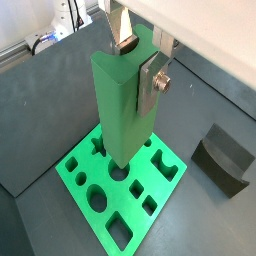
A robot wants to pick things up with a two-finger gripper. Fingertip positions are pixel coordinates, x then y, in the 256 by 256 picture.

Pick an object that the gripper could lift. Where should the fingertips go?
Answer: [[216, 186], [229, 170]]

